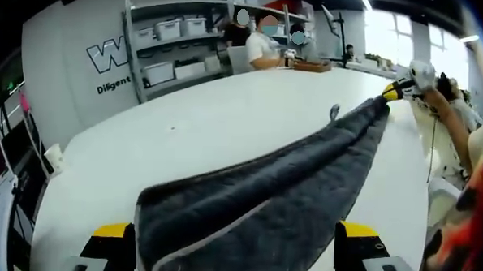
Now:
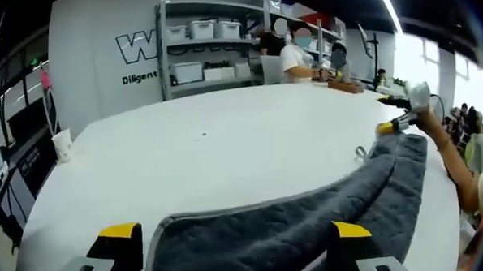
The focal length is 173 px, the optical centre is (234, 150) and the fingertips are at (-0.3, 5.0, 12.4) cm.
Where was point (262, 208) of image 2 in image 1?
[219, 174]
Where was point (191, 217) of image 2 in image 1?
[161, 187]
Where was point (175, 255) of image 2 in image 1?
[152, 216]
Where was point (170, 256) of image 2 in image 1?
[148, 218]
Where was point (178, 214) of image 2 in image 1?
[151, 187]
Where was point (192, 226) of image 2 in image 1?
[164, 196]
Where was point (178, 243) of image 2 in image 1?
[154, 208]
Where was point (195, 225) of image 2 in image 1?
[166, 195]
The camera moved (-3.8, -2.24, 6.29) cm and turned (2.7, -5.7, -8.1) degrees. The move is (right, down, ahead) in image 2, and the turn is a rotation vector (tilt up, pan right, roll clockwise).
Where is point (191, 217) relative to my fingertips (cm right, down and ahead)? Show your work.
In image 1: (161, 187)
Lens distortion: small
Without the rotation = (161, 187) rotated by (-2.7, 5.7, 8.1) degrees = (175, 185)
Disparity in y = 185 - 217 = -32 px
Pixels from centre = 185 - 150 = 35 px
Depth = (focal length × move down - pixels from centre × move ahead) / disparity = (173 × (-2.24) - 35 × 6.29) / (-32) = (-387.52 - 220.15) / (-32) = -607.67 / (-32) = 19.0 cm
Right of the camera ≈ -5.1 cm
Down from the camera ≈ 8.0 cm
From the fingertips = (right, down, depth) - fingertips = (-5.1, 8.0, 19.0) - (-0.3, 5.0, 12.4) = (-4.8, 3.0, 6.6) cm
If I closed now, would that point be between the fingertips? no
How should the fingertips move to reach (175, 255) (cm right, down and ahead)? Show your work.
In image 1: (152, 216)
Lens distortion: too large to triangulate
Depth ≈ 14.0 cm
Right of the camera ≈ -5.8 cm
Down from the camera ≈ 10.4 cm
From the fingertips = (right, down, depth) - fingertips = (-5.8, 10.4, 14.0) - (-0.3, 5.0, 12.4) = (-5.5, 5.4, 1.6) cm
If I closed now, would that point be between the fingertips? no
